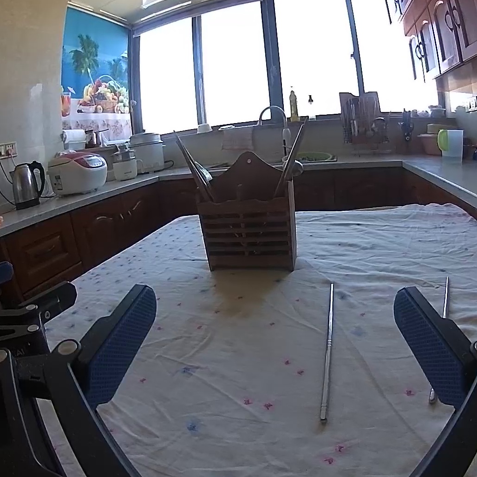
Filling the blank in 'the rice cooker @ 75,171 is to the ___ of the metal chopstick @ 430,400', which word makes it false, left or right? Right
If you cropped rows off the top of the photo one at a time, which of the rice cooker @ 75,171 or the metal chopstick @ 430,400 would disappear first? The rice cooker
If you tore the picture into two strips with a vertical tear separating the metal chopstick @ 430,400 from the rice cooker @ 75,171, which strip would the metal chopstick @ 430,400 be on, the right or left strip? Right
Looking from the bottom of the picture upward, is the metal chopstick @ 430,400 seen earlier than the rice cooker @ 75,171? Yes
